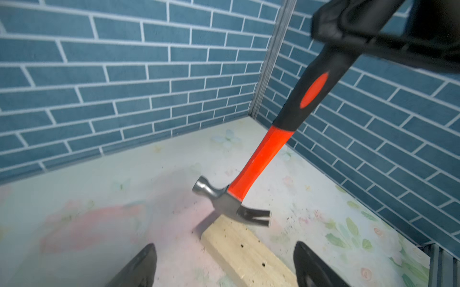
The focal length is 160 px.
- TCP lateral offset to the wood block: Right 3.8 cm.
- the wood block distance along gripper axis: 12.3 cm.
